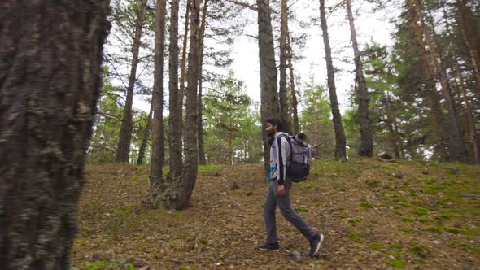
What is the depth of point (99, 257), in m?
3.684
